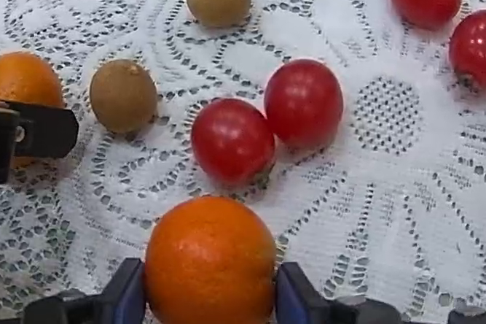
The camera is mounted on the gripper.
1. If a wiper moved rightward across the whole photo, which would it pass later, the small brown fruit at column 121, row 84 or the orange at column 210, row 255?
the orange
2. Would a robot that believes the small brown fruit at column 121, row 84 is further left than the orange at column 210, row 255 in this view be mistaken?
no
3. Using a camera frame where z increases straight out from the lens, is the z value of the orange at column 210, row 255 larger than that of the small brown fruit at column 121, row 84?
no
